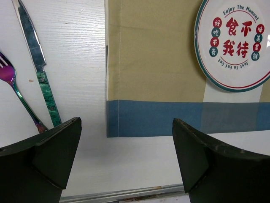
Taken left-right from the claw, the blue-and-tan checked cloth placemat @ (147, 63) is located 0.03 meters right.
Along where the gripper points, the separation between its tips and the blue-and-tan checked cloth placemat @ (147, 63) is 0.15 meters.
